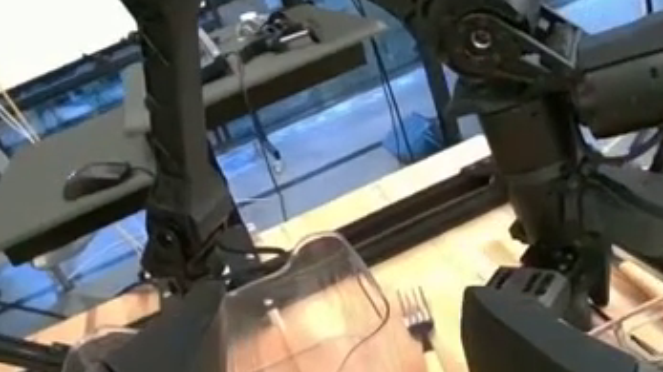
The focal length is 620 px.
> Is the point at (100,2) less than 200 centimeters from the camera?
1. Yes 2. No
2
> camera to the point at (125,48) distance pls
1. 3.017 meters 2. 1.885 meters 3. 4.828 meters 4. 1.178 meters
1
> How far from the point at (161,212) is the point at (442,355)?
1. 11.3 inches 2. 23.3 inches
1
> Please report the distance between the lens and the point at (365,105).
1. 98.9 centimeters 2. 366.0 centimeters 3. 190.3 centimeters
2
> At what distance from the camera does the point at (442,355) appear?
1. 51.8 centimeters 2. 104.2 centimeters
1
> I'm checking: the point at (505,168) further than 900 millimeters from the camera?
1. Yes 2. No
2
